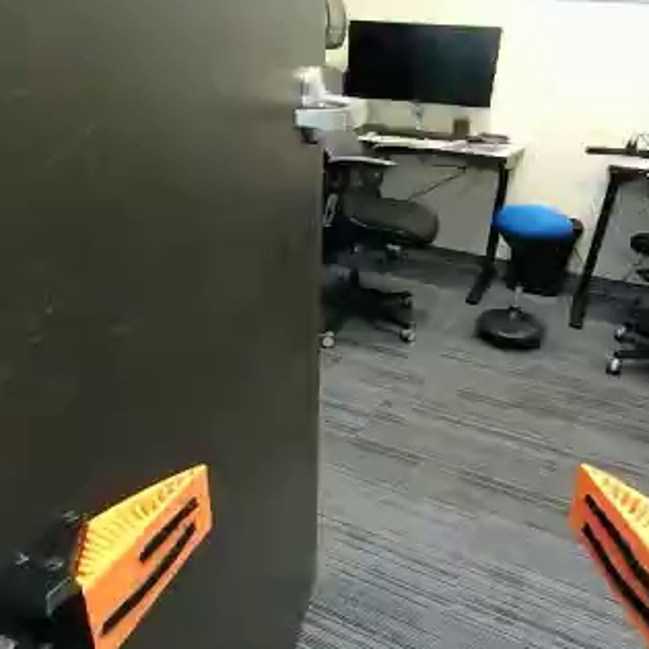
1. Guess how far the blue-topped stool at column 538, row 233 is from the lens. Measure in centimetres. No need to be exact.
195 cm
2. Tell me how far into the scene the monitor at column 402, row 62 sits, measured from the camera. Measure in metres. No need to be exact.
2.60 m
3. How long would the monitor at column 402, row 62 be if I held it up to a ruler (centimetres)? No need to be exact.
79 cm
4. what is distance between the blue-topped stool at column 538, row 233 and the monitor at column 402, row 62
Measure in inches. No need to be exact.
54 in
